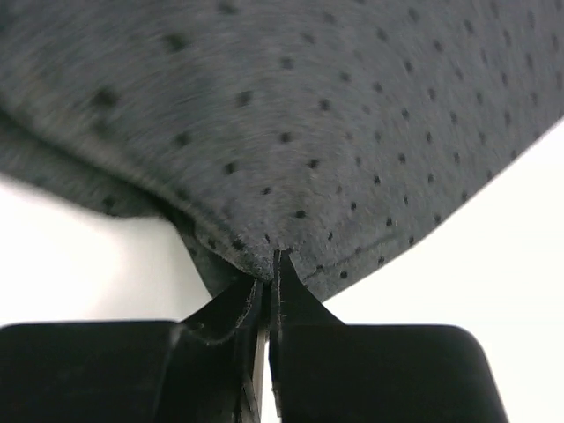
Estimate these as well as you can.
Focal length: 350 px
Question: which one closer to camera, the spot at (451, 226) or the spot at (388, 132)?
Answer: spot at (388, 132)

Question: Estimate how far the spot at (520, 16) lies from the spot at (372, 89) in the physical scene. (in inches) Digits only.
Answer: 4.5

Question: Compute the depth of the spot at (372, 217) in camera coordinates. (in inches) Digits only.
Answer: 6.8

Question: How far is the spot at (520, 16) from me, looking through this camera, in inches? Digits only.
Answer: 7.8

